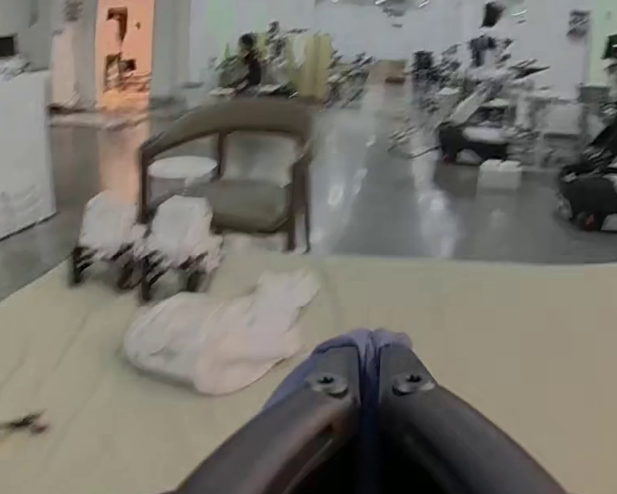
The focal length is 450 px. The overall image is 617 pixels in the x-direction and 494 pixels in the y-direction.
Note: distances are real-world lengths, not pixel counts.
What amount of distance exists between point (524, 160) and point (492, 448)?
4508mm

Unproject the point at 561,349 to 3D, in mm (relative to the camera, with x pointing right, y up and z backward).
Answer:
(442, -204, -722)

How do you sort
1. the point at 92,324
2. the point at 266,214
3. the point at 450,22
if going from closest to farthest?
the point at 92,324, the point at 266,214, the point at 450,22

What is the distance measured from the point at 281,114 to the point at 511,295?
1179mm

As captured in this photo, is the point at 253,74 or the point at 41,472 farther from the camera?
the point at 253,74

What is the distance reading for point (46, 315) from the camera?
32.19 inches

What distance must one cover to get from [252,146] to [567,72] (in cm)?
411.3

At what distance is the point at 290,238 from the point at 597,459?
110.1 cm

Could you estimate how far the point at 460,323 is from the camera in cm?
83.4

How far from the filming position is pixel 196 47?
6372mm

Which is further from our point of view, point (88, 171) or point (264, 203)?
point (88, 171)

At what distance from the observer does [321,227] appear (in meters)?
2.735

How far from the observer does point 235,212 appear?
1.476 m

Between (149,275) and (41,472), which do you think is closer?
(41,472)

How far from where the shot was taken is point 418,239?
254.2 centimetres

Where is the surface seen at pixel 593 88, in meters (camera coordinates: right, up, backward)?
(2.334, 1.223, -3.037)

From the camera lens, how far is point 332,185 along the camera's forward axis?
355.3 centimetres

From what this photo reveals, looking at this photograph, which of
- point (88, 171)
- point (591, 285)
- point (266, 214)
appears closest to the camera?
point (591, 285)

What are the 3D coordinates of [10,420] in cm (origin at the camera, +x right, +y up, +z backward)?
(-43.3, -27.1, -55.3)

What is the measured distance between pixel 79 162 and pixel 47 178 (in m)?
1.570

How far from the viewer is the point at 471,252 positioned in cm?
233.7

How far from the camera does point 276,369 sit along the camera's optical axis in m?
0.723

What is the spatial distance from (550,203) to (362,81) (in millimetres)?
4722
